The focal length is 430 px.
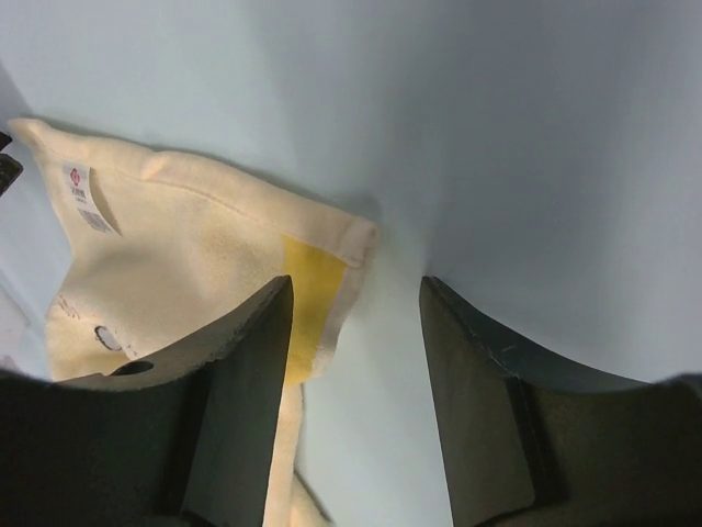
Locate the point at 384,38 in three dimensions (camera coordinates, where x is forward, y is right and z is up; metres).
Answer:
(0.122, 0.009, 0.065)

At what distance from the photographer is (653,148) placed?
100 millimetres

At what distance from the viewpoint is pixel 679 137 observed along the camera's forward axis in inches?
3.78

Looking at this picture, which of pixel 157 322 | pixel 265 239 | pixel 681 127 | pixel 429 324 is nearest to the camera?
pixel 681 127

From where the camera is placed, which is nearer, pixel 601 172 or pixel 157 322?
pixel 601 172

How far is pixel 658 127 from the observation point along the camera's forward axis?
0.319ft

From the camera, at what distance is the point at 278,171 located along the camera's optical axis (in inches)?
6.52

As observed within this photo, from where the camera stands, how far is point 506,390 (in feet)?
0.228

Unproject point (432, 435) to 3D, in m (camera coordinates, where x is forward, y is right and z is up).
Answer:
(0.185, 0.036, -0.078)

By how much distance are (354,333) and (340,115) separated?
0.091 meters

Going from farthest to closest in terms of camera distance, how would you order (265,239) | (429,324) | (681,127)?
(265,239)
(429,324)
(681,127)

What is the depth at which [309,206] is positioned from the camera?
155 mm

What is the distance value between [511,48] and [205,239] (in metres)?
0.138

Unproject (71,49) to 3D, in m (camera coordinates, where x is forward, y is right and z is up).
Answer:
(0.202, -0.138, 0.103)

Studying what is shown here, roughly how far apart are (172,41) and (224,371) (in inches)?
5.79

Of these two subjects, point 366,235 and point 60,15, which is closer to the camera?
point 366,235

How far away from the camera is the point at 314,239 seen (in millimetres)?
154

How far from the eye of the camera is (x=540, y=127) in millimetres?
111

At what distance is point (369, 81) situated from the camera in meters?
0.130

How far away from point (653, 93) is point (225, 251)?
155 millimetres

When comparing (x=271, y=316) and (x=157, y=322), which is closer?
(x=271, y=316)

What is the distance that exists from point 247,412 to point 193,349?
0.071 ft

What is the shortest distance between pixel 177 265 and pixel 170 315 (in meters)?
0.027
